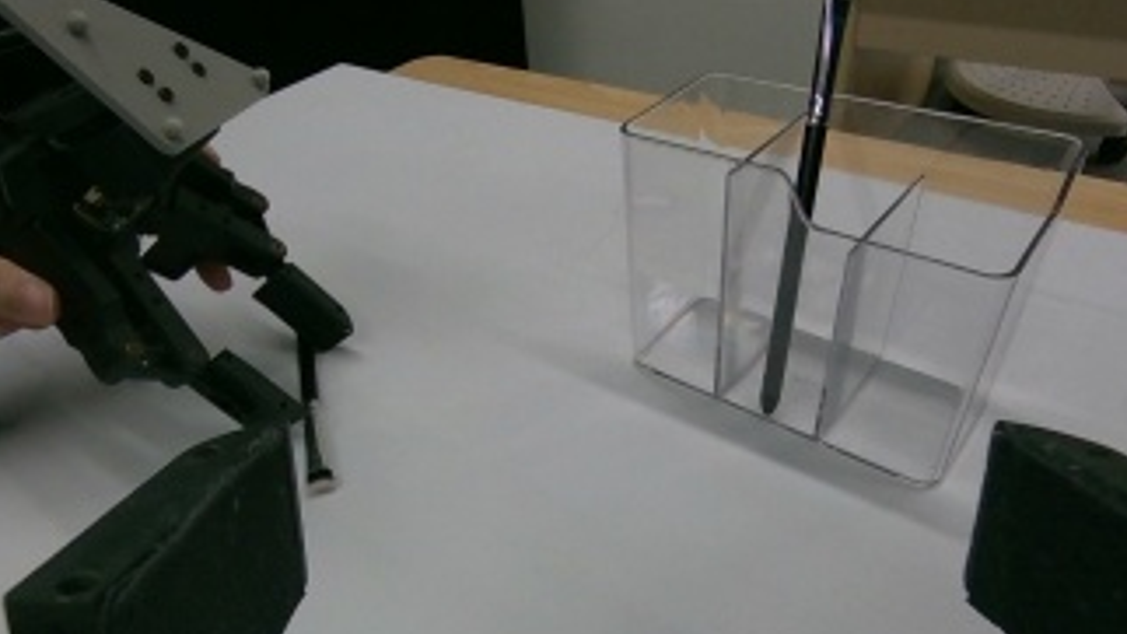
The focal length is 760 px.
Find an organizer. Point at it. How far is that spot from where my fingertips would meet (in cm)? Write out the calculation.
Where the fingertips would meet: at (625, 450), depth: about 11.2 cm
Organizer: at (946, 187), depth: about 24.9 cm
Ahead = object depth - fingertip depth = 24.9 - 11.2 = 13.7 cm
Right of the fingertips: about 11.7 cm
Down from the fingertips: about -7.8 cm
Straight-line distance = sqrt(ahead^2 + right^2 + down^2) = sqrt(13.7^2 + 11.7^2 + (-7.8)^2) = 19.6 cm
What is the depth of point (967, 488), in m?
0.255
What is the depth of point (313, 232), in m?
0.430
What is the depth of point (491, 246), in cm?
40.0
